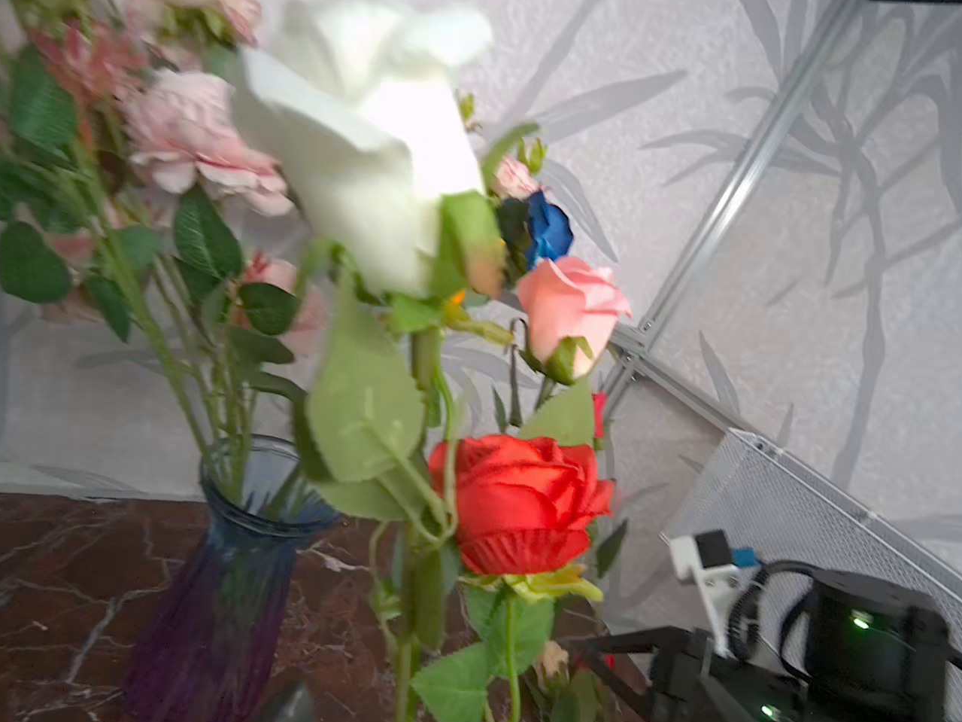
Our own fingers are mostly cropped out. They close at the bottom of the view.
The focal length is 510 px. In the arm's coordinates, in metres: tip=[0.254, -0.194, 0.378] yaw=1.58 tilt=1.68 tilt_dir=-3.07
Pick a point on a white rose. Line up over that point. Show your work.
White rose: at (347, 105)
Going straight down, the gripper lands: below the image
Offset right in the image: about -0.071 m
Offset up in the image: about 0.032 m
Image right, in the arm's axes = (cos(yaw), sin(yaw)) = (cos(1.58), sin(1.58)) = (-0.009, 1.000)
Image up, in the arm's axes = (-sin(yaw), cos(yaw)) = (-1.000, -0.009)
Move = offset right * image right + offset up * image up = -0.071 * (-0.009, 1.000) + 0.032 * (-1.000, -0.009) = (-0.031, -0.071) m
Target = tip + move = (0.254, -0.194) + (-0.031, -0.071) = (0.223, -0.265) m
Distance to move = sqrt((-0.031)^2 + (-0.071)^2) = 0.077 m
Already lined up (within 0.02 m)? 0.077 >= 0.02, so no
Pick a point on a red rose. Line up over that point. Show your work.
Red rose: at (533, 493)
Going straight down, the gripper lands: below the image
Offset right in the image: about 0.019 m
Offset up in the image: about 0.101 m
Image right, in the arm's axes = (cos(yaw), sin(yaw)) = (cos(1.58), sin(1.58)) = (-0.009, 1.000)
Image up, in the arm's axes = (-sin(yaw), cos(yaw)) = (-1.000, -0.009)
Move = offset right * image right + offset up * image up = 0.019 * (-0.009, 1.000) + 0.101 * (-1.000, -0.009) = (-0.101, 0.018) m
Target = tip + move = (0.254, -0.194) + (-0.101, 0.018) = (0.153, -0.176) m
Distance to move = sqrt((-0.101)^2 + 0.018^2) = 0.103 m
Already lined up (within 0.02 m)? 0.103 >= 0.02, so no
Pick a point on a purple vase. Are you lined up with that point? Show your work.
Purple vase: at (202, 656)
Going straight down, the gripper lands: below the image
Offset right in the image: about -0.089 m
Offset up in the image: about 0.226 m
Image right, in the arm's axes = (cos(yaw), sin(yaw)) = (cos(1.58), sin(1.58)) = (-0.009, 1.000)
Image up, in the arm's axes = (-sin(yaw), cos(yaw)) = (-1.000, -0.009)
Move = offset right * image right + offset up * image up = -0.089 * (-0.009, 1.000) + 0.226 * (-1.000, -0.009) = (-0.225, -0.091) m
Target = tip + move = (0.254, -0.194) + (-0.225, -0.091) = (0.029, -0.285) m
Distance to move = sqrt((-0.225)^2 + (-0.091)^2) = 0.243 m
Lined up (within 0.02 m)? 0.243 >= 0.02, so no
